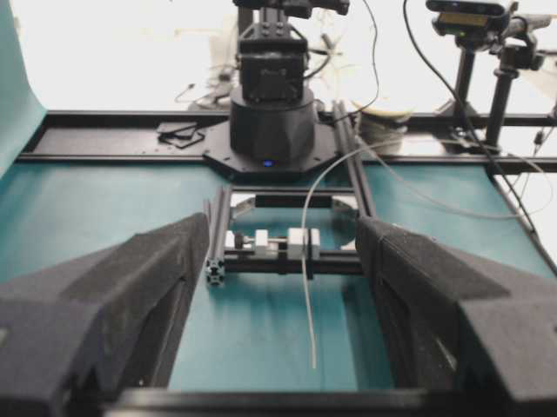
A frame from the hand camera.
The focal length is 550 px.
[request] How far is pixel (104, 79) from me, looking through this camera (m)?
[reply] approximately 1.104 metres
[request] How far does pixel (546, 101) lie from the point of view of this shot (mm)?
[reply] approximately 1029 millimetres
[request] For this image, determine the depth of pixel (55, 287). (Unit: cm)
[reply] approximately 10.4 centimetres
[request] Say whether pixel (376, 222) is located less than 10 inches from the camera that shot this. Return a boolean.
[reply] true
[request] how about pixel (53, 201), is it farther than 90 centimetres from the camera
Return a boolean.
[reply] false
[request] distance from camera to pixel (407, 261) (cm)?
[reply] approximately 11.7 centimetres
